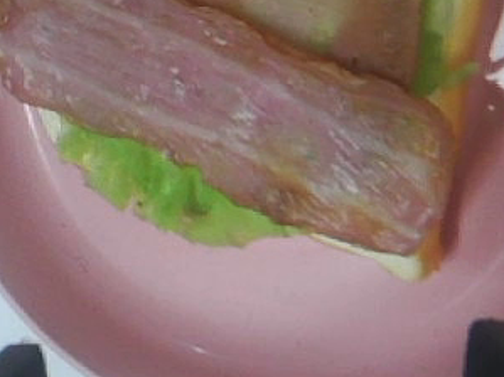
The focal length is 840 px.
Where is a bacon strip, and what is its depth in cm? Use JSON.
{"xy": [324, 147], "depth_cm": 20.0}
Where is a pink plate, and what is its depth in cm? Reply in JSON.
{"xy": [282, 339], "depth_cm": 24.8}
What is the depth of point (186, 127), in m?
0.216
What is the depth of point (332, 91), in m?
0.196
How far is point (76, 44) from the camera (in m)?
0.225
